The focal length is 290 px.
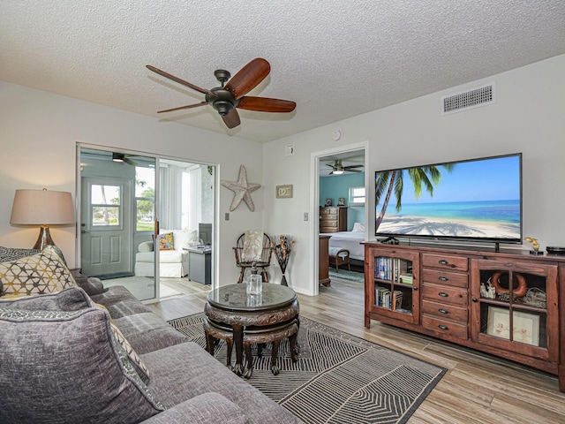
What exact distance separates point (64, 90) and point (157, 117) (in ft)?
3.56

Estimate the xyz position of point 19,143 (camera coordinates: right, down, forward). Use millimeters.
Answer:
(-2753, -717, 3023)

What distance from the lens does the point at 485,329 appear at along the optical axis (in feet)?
7.89

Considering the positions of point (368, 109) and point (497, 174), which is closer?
point (497, 174)

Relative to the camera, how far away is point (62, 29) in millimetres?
2127

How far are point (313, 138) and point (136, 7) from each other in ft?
9.78

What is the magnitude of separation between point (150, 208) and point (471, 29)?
13.2 ft

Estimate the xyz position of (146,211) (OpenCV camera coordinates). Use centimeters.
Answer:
(-192, -1, 407)

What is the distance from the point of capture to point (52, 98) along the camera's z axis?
3.22 m

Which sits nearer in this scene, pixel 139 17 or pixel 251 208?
pixel 139 17

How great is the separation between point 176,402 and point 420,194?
2.79m

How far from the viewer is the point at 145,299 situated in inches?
158

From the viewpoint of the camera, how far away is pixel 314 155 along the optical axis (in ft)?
14.7

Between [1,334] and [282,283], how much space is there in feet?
13.5

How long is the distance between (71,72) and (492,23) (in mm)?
3579

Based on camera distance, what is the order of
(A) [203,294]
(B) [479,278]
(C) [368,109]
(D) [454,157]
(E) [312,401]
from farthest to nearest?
1. (A) [203,294]
2. (C) [368,109]
3. (D) [454,157]
4. (B) [479,278]
5. (E) [312,401]

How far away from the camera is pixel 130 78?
287cm

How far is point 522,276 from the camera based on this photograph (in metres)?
2.26

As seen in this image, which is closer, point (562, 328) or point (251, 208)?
point (562, 328)

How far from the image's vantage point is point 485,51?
2389mm

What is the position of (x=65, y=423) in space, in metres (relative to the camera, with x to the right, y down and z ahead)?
(-0.50, 0.49, 0.67)

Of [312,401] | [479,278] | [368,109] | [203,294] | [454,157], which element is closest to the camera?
[312,401]

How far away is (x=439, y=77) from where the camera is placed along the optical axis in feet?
9.27
